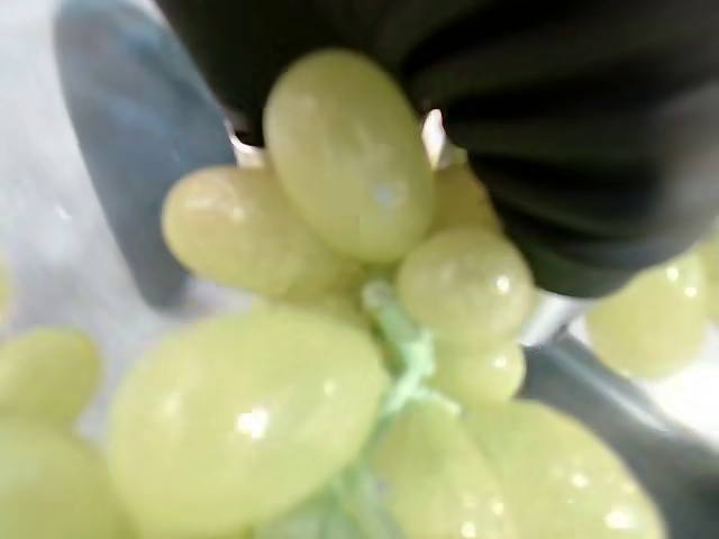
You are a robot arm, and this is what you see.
Q1. Can you tell how far the surface at (373, 370) is from the camera?
A1. about 6.9 centimeters

Q2. Is the surface at (472, 294) out past 9 centimeters from the camera?
A2. nope

Q3. Let me check the distance from the surface at (511, 338) to the surface at (373, 370).
A3. about 3.0 centimeters

Q4. Depth estimate for the surface at (626, 305), please.
A4. about 9.6 centimeters

Q5. Tell me the distance from the camera to the surface at (21, 136).
A5. about 15.6 centimeters

Q6. Tell me the distance between the surface at (301, 402) and the surface at (60, 265).
A6. about 16.1 centimeters

Q7. Give me the range from the camera to the surface at (511, 338).
A7. about 7.5 centimeters

